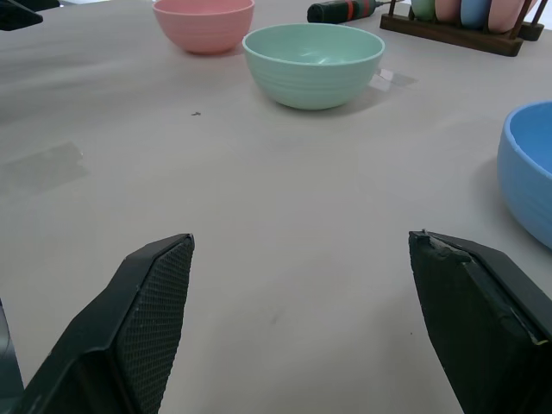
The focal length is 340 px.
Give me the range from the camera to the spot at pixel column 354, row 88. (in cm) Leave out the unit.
29.0
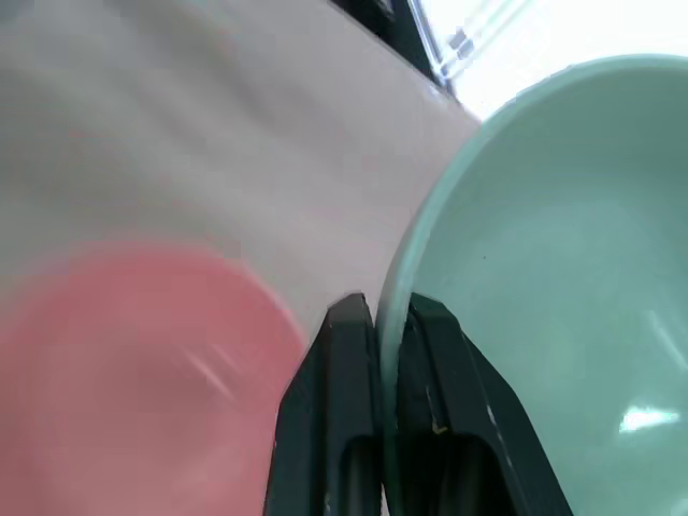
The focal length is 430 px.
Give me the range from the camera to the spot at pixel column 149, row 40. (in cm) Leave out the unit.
33.0
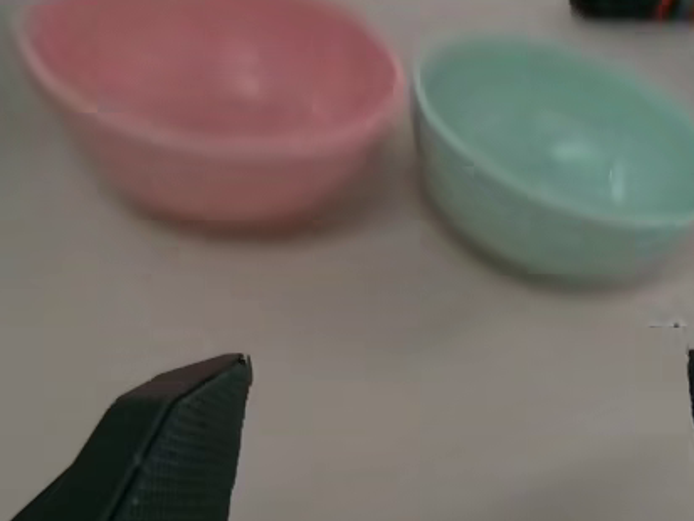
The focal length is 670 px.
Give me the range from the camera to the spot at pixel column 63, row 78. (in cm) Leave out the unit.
24.8
